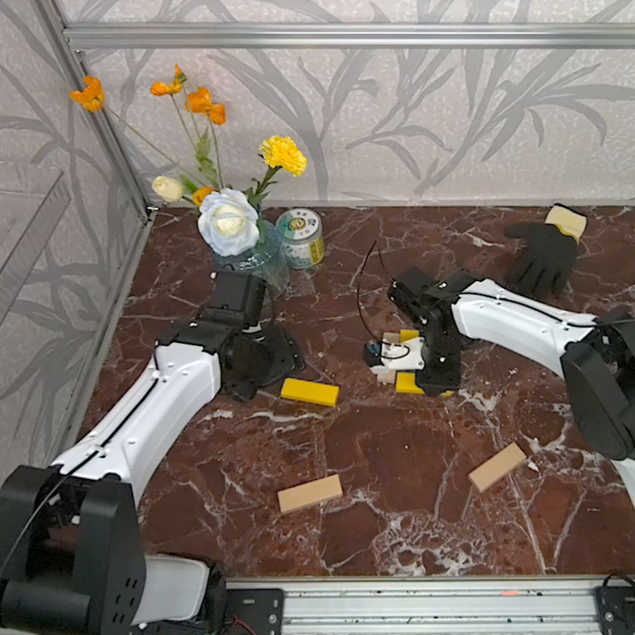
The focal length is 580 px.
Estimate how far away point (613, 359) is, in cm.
62.1
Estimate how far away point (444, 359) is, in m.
0.84
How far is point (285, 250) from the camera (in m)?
1.09
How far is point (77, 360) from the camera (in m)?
1.04
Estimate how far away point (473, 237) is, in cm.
117.8
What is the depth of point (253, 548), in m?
0.81
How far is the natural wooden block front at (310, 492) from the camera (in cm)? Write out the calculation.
Real span ≈ 9.3 cm
Edge pixels: (279, 502), (341, 483)
Span in pixels = √((341 - 279)² + (502 - 483)²) = 65 px
Depth = focal length · real span / span in pixels = 580 · 9.3 / 65 = 83.0 cm
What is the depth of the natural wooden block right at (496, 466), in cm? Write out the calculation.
Real span ≈ 9.0 cm
Edge pixels: (473, 485), (520, 448)
Span in pixels = √((520 - 473)² + (485 - 448)²) = 60 px
Depth = focal length · real span / span in pixels = 580 · 9.0 / 60 = 87.0 cm
